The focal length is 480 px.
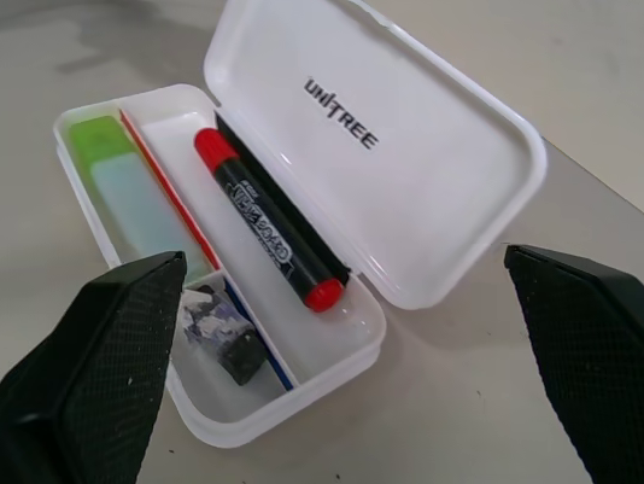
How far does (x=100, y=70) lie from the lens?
325mm

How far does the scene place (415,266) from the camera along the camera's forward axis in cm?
20.9

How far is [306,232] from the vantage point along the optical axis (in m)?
0.22

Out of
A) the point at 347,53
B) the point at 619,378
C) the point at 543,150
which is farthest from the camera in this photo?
the point at 347,53

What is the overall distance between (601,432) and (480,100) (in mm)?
145

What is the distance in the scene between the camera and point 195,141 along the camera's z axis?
265 mm

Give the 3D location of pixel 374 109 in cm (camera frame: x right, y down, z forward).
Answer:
(2.5, -6.3, 22.3)

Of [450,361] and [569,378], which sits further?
[450,361]

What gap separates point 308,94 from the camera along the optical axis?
0.819 ft

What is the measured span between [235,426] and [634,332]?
5.44 inches

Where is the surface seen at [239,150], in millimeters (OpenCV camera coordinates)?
(-46, -51, 259)

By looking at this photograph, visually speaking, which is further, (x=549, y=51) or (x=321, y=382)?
(x=549, y=51)

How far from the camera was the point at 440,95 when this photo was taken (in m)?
0.20

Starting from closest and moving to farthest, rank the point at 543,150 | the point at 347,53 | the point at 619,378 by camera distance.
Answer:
the point at 619,378, the point at 543,150, the point at 347,53

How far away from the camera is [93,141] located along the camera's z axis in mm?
249

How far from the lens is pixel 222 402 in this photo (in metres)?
0.18

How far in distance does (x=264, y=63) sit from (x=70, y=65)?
157mm

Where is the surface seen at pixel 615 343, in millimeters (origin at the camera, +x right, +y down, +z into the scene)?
(42, 15, 69)

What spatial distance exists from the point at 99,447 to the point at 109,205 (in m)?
0.19

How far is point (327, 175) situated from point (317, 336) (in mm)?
82

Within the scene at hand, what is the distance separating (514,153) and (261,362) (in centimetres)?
12.6

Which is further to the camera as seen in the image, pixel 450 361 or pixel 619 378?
pixel 450 361

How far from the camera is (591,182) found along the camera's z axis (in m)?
0.32
